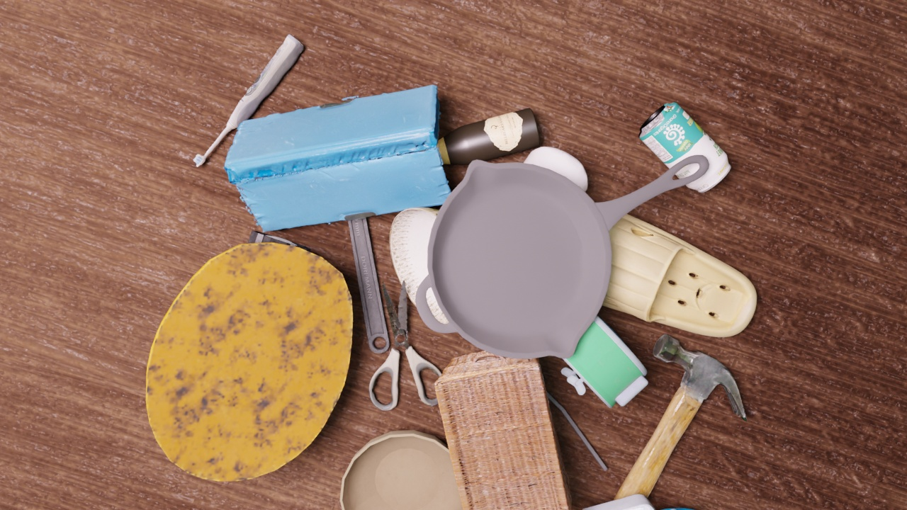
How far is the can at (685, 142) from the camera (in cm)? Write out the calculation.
Edges: (651, 114), (720, 182)
Actual size across the line of sight ≈ 11.0 cm
Apparent size = √((720 - 651)² + (182 - 114)²) = 97 px
Focal length ≈ 650 px
Distance from the camera = focal length · actual size / apparent size = 650 · 11.0 / 97 = 73.7 cm
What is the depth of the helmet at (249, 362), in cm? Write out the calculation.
Edges: (252, 242), (252, 479)
Actual size across the line of sight ≈ 26.1 cm
Apparent size = 479 - 242 = 237 px
Distance from the camera = focal length · actual size / apparent size = 650 · 26.1 / 237 = 71.6 cm
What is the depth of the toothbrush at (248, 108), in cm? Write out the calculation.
Edges: (295, 38), (196, 167)
Actual size across the line of sight ≈ 18.7 cm
Apparent size = √((295 - 196)² + (167 - 38)²) = 163 px
Distance from the camera = focal length · actual size / apparent size = 650 · 18.7 / 163 = 74.6 cm
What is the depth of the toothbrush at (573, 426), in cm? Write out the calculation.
Edges: (546, 391), (608, 469)
Actual size across the line of sight ≈ 12.1 cm
Apparent size = √((608 - 546)² + (469 - 391)²) = 100 px
Distance from the camera = focal length · actual size / apparent size = 650 · 12.1 / 100 = 78.7 cm
